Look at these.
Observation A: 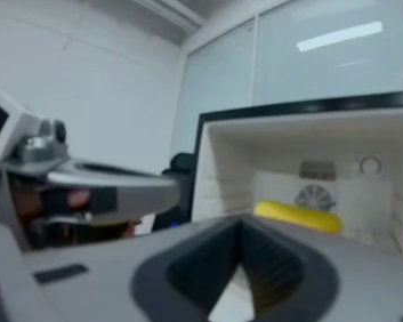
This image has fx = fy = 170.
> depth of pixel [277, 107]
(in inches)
About 9.0 inches.
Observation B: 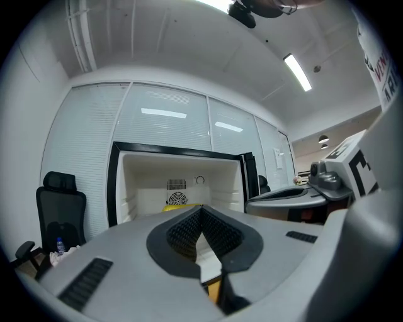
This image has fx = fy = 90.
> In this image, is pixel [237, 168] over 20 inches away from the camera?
No.
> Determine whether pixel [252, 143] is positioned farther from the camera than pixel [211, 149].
Yes.
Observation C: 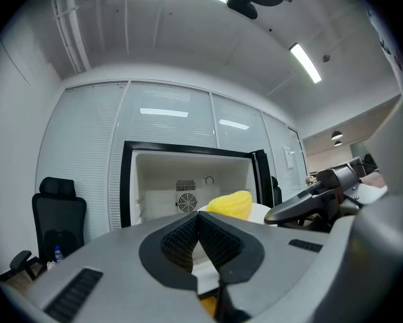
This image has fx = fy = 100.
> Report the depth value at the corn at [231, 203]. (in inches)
About 6.4 inches.
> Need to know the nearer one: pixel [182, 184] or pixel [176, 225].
Pixel [176, 225].
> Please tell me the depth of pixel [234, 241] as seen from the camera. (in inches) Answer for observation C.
About 2.4 inches.
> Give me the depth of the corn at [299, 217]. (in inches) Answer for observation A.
About 9.7 inches.
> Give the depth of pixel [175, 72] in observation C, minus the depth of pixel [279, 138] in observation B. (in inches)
-37.6 inches.
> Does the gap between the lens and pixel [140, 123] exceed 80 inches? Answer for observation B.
No.
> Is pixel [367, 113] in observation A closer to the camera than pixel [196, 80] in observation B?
Yes.
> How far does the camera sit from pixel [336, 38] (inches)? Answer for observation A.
About 23.7 inches.
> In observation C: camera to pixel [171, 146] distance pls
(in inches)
About 9.2 inches.
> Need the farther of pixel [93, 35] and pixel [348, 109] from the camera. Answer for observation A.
Pixel [93, 35].
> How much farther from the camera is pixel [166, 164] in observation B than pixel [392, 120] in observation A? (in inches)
6.0 inches.
